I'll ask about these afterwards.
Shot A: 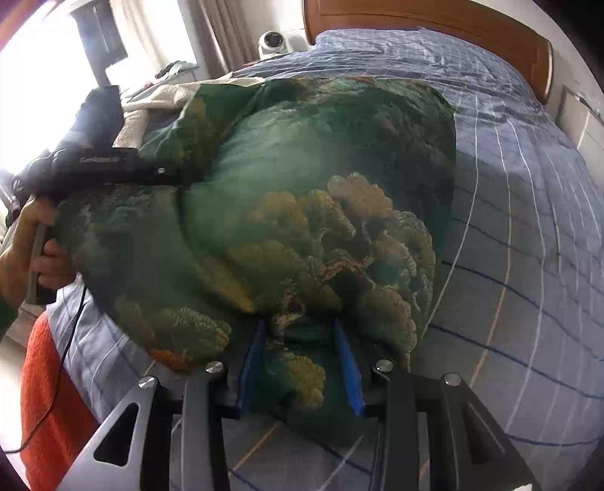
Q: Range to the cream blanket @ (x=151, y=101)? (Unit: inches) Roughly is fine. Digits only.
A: 16
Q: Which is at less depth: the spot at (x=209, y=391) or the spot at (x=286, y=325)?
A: spot at (x=209, y=391)
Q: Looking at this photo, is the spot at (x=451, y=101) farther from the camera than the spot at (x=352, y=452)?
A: Yes
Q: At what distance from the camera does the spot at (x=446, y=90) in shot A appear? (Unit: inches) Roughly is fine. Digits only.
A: 16
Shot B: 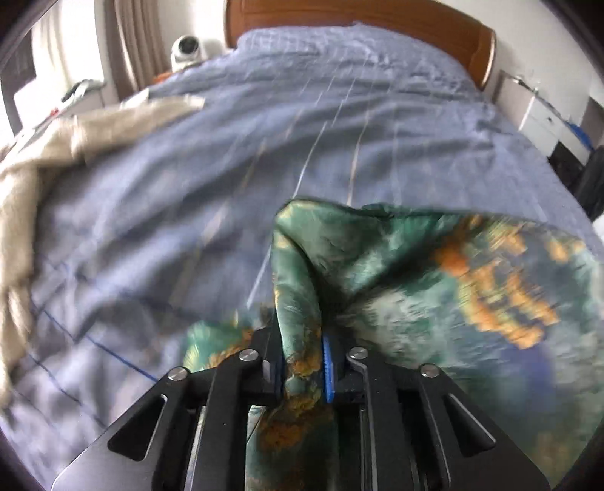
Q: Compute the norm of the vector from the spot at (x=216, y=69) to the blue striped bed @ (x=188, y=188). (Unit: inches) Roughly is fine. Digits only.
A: 25
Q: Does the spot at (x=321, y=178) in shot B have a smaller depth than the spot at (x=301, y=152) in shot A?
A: No
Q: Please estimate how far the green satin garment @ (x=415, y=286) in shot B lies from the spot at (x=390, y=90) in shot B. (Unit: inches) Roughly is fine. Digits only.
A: 22
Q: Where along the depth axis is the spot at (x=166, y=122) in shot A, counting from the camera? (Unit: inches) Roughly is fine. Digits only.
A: 17
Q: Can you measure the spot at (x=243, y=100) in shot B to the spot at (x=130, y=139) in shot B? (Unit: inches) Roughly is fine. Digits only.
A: 8
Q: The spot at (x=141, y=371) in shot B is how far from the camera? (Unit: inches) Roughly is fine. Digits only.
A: 4
